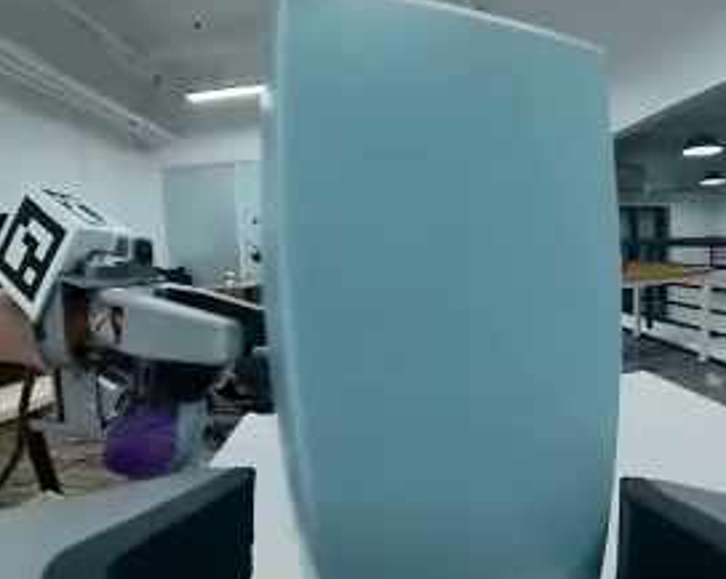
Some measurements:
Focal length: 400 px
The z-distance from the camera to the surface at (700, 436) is 0.426 m.
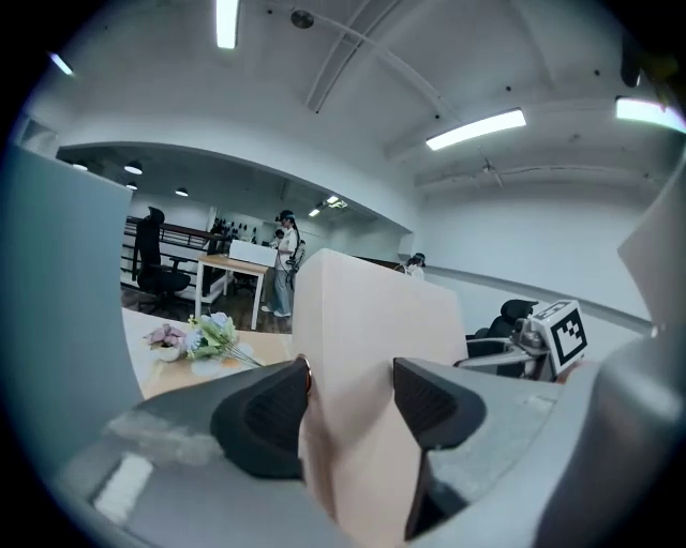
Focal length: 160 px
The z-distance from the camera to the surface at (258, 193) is 5.051 m.
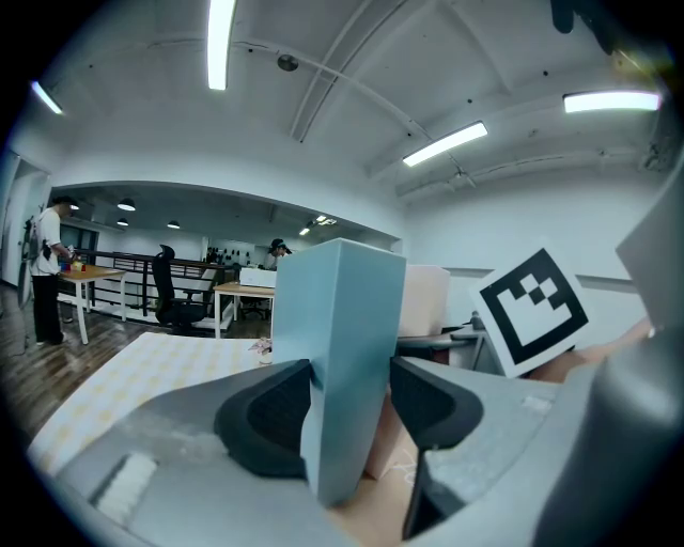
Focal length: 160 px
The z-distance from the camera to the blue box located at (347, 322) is 0.088 m.
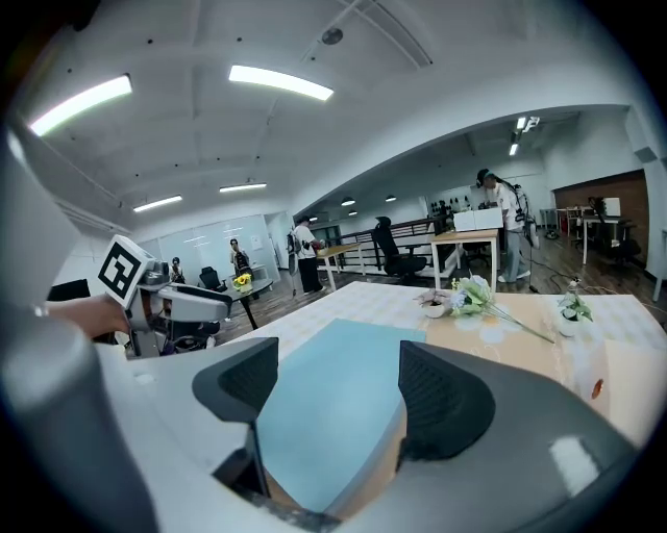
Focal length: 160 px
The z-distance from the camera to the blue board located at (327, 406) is 0.177 m.
